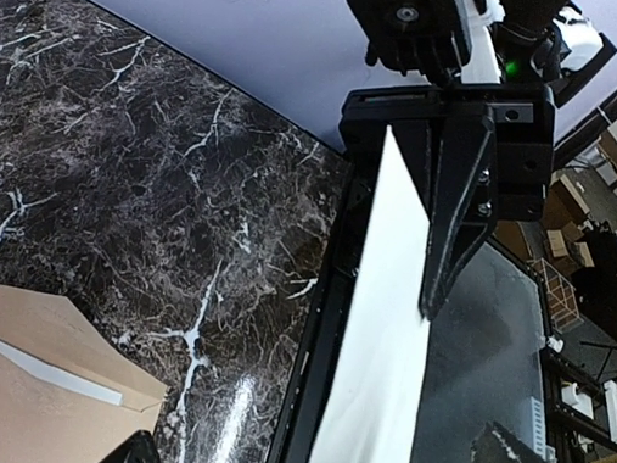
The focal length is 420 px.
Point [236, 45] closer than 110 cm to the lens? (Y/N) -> Y
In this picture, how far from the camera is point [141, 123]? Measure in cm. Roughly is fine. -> 50 cm
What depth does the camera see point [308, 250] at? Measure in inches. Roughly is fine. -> 21 in
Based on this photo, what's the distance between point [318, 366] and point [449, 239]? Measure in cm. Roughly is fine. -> 33 cm
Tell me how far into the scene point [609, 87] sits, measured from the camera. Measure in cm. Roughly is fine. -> 55 cm
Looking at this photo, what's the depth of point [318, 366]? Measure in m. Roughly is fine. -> 0.45 m
